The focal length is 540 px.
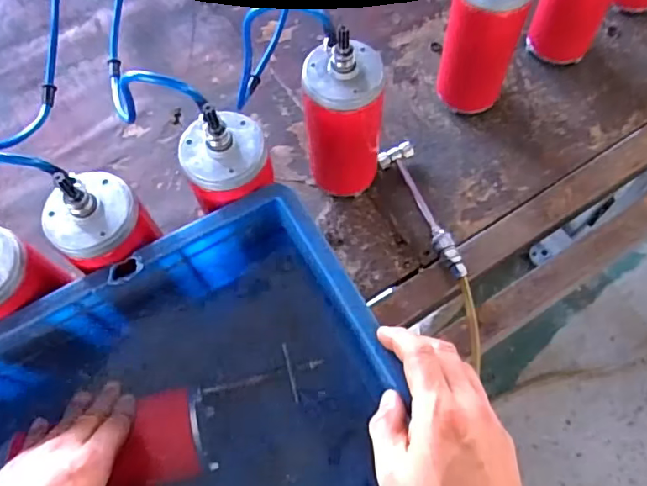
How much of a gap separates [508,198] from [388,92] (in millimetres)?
201

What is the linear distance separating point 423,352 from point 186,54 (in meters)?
0.536

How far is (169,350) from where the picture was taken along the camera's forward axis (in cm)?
51.0

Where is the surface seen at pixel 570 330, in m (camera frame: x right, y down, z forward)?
(0.598, 0.212, 1.316)

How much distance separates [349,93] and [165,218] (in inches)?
10.43

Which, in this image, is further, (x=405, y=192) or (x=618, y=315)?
(x=618, y=315)

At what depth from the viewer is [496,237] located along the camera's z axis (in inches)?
23.70

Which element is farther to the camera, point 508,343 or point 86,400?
point 508,343

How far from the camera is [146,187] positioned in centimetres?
63.7

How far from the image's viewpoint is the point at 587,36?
642 mm

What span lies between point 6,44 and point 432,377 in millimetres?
722

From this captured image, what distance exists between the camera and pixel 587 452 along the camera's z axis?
1.206 meters

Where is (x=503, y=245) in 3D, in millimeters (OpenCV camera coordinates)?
(198, 3, 598)

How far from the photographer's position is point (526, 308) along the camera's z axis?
0.564m

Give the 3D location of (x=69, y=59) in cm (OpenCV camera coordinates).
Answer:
(-33.1, -23.9, 70.9)

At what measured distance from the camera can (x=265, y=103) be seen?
674mm

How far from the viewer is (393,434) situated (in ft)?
1.186

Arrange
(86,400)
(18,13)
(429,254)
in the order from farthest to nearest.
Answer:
(18,13), (429,254), (86,400)

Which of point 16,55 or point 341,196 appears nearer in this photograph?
point 341,196

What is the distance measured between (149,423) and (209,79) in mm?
431

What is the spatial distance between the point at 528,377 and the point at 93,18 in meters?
1.147

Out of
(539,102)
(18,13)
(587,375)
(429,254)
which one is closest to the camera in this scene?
(429,254)

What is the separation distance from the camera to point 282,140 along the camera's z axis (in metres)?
0.653
